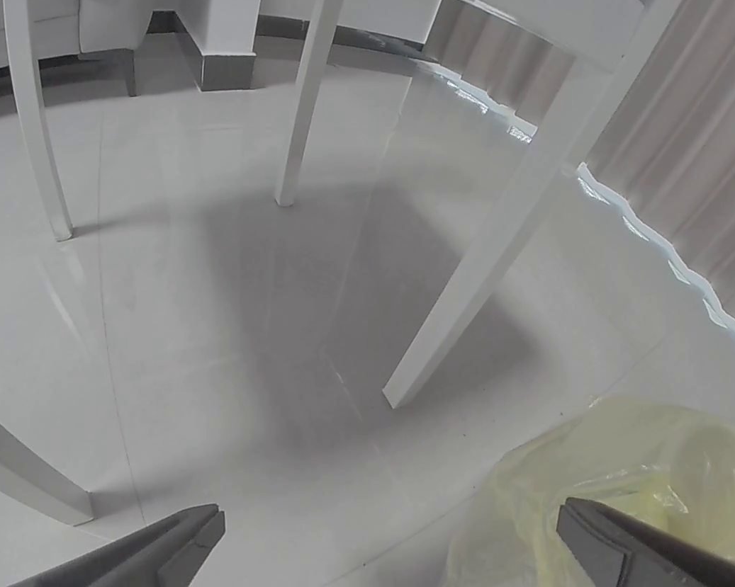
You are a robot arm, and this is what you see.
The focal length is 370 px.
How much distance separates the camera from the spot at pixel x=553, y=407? about 0.451 m
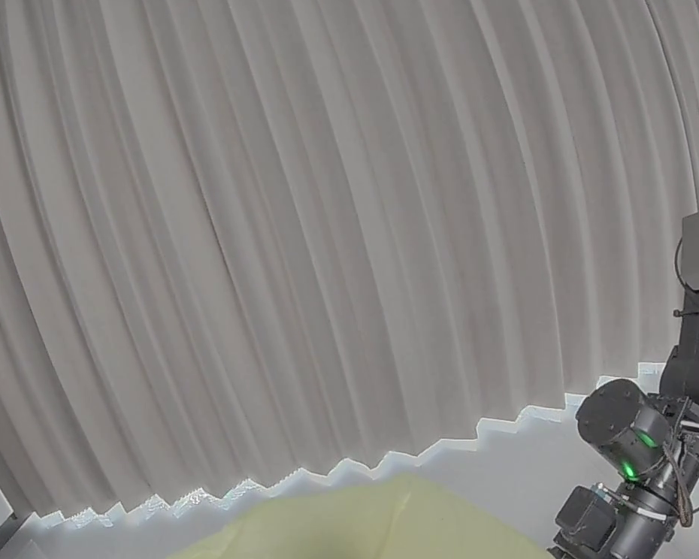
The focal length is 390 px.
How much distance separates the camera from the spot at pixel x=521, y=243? about 1.301 m
